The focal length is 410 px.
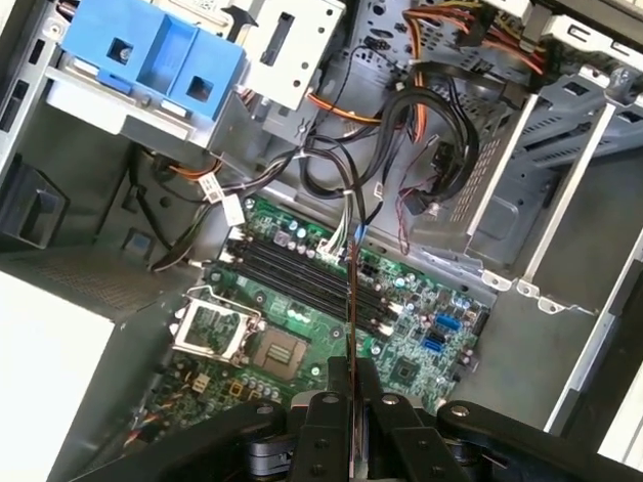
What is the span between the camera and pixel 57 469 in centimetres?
23.1

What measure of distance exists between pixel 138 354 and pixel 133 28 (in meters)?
0.208

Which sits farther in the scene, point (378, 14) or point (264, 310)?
point (264, 310)

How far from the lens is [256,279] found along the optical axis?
1.156 ft

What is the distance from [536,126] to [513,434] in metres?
0.251

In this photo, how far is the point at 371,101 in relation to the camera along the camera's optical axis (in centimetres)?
36.4

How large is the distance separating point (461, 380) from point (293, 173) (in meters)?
0.240

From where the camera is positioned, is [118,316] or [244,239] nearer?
[118,316]

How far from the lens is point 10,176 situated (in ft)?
0.692

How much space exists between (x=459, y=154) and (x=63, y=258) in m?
0.276

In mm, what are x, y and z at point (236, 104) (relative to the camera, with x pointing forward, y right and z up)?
(225, -48, 76)

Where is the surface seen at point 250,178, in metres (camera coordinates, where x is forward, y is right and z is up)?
(0.330, -0.058, 0.051)

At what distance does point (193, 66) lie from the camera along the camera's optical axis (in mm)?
198

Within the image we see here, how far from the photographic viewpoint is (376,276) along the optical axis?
35.7cm

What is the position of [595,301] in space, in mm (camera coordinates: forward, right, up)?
(228, 156, -35)

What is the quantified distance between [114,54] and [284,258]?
0.199m

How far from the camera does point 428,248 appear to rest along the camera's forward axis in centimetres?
30.4

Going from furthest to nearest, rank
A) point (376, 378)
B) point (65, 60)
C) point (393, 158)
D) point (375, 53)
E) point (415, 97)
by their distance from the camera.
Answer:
point (393, 158) → point (375, 53) → point (415, 97) → point (65, 60) → point (376, 378)

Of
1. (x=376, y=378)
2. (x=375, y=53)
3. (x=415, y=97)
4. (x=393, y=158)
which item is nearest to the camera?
(x=376, y=378)

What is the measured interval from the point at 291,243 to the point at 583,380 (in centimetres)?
22.3

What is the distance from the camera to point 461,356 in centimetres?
36.0

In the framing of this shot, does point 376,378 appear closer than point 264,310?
Yes

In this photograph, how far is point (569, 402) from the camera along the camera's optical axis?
21.3cm
